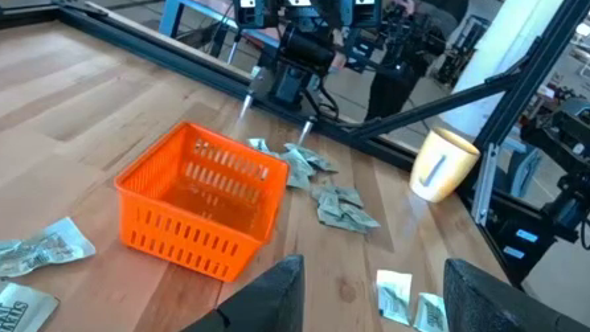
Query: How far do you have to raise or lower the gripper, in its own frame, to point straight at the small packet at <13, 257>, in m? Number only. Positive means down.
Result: 0.068
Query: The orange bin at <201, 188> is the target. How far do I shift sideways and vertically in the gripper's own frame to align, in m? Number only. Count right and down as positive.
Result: -0.152, 0.074
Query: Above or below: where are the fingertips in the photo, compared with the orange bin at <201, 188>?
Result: below
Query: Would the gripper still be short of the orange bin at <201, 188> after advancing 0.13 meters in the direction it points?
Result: yes
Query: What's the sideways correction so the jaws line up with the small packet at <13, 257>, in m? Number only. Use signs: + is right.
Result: -0.221
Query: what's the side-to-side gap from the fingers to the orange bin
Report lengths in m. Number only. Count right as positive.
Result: -0.152
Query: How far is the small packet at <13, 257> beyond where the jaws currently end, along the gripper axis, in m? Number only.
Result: 0.147
